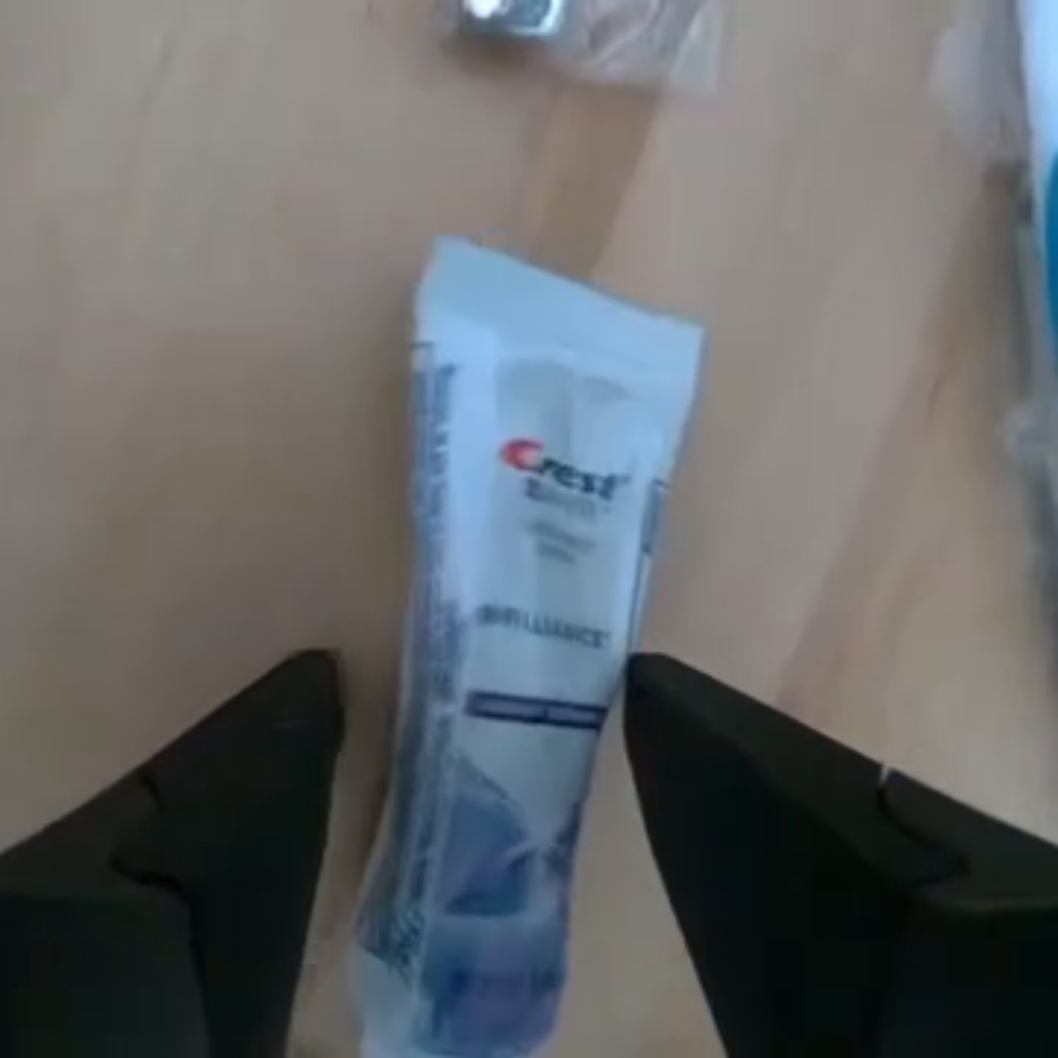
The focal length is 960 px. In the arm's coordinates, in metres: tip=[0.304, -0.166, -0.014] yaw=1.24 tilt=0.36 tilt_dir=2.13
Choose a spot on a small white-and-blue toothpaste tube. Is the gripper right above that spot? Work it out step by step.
Small white-and-blue toothpaste tube: at (521, 736)
Going straight down, the gripper lands at: (483, 703)
Offset right in the picture: about -0.003 m
Offset up in the picture: about 0.001 m
Picture right, in the arm's axes = (cos(yaw), sin(yaw)) = (cos(1.24), sin(1.24)) = (0.325, 0.946)
Picture up, in the arm's axes = (-sin(yaw), cos(yaw)) = (-0.946, 0.325)
Move = offset right * picture right + offset up * picture up = -0.003 * (0.325, 0.946) + 0.001 * (-0.946, 0.325) = (-0.002, -0.003) m
Target = tip + move = (0.304, -0.166) + (-0.002, -0.003) = (0.302, -0.169) m
Length of the move = sqrt((-0.002)^2 + (-0.003)^2) = 0.004 m
Lined up (within 0.02 m)? 0.004 < 0.02, so yes
